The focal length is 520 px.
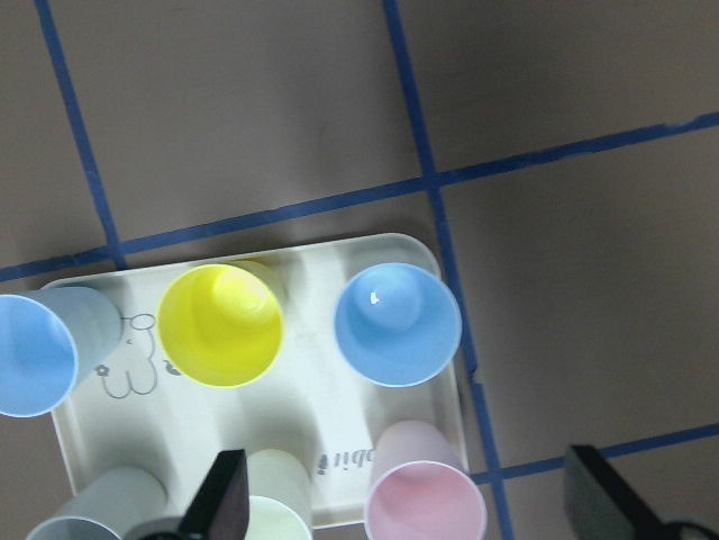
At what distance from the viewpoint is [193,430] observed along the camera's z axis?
0.404 m

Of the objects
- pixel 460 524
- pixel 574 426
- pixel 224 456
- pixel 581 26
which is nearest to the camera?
pixel 224 456

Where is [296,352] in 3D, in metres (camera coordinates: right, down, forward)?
(-0.051, 0.061, 0.395)

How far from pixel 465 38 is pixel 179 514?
42.1 cm

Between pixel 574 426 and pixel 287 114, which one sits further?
pixel 574 426

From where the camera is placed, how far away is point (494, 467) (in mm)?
416

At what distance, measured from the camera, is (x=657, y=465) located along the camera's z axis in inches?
16.44

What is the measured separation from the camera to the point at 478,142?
0.378m

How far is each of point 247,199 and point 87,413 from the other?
8.13 inches

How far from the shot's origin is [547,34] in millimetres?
367

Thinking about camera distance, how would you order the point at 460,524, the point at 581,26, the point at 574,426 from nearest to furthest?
the point at 460,524
the point at 581,26
the point at 574,426

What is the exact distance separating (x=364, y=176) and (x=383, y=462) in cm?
19.9

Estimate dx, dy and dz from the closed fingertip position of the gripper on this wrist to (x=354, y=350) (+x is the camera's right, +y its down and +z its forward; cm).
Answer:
(-1.8, -0.8, 16.8)

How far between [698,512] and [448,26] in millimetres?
431

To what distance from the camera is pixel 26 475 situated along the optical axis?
1.340 ft

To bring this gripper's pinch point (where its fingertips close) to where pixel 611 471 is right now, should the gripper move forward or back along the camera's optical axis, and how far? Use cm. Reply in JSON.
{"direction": "back", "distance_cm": 3.3}

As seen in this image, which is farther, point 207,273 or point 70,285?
point 70,285

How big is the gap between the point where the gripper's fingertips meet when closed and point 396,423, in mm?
251

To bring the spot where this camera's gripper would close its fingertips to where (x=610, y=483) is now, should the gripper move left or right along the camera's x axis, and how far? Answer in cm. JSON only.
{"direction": "right", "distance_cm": 4.6}

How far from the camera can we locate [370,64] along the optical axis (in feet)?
1.210

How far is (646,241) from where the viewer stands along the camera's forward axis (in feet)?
1.282

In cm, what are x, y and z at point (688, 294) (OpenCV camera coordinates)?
(24.9, 1.7, 39.7)

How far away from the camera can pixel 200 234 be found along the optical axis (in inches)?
15.19

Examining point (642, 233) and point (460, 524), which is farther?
point (642, 233)

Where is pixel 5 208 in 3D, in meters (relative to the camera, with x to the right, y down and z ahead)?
(-0.262, -0.046, 0.380)

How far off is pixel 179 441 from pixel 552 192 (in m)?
0.341

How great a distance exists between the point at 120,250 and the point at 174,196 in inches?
2.28
